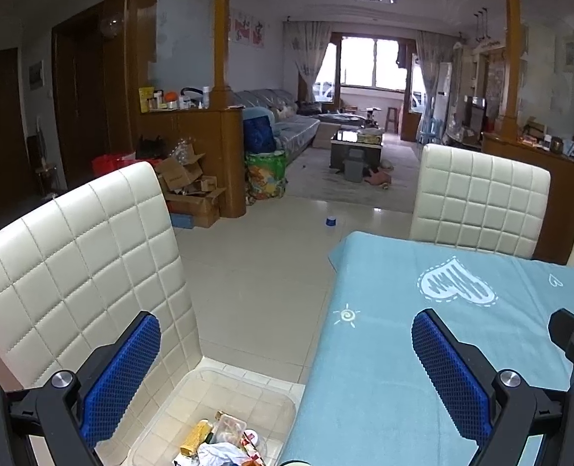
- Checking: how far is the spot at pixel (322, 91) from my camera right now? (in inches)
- Around 220.2 in
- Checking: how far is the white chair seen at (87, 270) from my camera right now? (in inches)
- Around 15.2 in
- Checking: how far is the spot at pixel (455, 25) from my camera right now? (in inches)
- Around 141.9 in
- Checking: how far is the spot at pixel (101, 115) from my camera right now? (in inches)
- Around 92.4 in
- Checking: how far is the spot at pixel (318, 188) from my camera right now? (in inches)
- Around 122.1 in
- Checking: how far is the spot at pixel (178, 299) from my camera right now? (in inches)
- Around 23.0 in
